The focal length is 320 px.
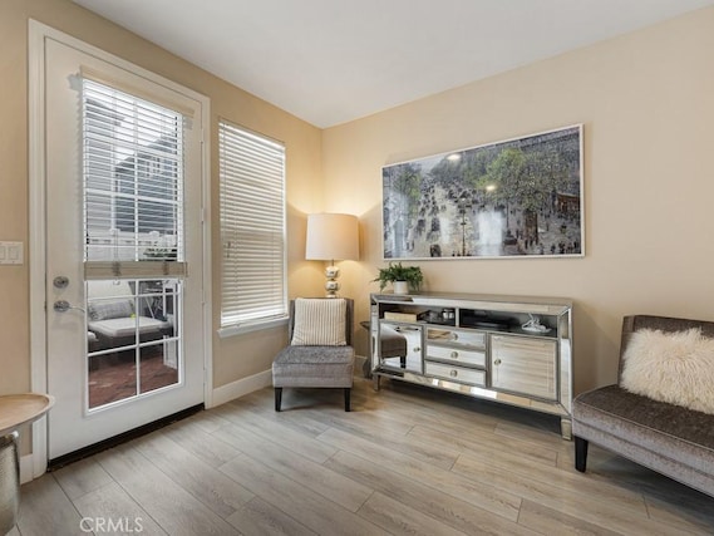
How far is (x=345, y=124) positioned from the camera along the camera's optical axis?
339cm

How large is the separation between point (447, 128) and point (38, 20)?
2706 mm

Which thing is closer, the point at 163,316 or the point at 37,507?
the point at 37,507

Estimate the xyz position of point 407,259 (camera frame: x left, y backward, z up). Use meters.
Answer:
(-0.47, -3.00, 0.08)

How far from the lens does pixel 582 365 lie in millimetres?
2291

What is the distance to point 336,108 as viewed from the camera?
3.11 m

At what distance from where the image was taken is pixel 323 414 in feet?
7.75

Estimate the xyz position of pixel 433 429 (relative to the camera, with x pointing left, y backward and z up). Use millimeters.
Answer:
(-509, -2154, -1077)

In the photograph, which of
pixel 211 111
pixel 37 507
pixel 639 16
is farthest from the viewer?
pixel 211 111

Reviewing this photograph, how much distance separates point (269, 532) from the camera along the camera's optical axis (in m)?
1.34

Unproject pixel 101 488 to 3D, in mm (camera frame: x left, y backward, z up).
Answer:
(1267, -1586, -1093)

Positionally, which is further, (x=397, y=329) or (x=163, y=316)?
(x=397, y=329)

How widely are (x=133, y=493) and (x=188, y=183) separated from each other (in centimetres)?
190

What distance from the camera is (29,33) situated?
1.67 m

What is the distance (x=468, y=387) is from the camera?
235 cm

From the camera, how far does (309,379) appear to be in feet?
7.92

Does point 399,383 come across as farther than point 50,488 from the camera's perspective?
Yes

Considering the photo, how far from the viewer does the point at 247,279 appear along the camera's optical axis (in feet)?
9.26

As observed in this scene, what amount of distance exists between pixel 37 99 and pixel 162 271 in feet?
3.62

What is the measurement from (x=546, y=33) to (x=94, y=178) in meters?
2.98

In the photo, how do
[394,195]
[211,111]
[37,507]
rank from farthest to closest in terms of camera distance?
[394,195], [211,111], [37,507]

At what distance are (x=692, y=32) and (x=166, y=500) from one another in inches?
152

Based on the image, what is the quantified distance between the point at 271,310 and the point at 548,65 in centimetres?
297
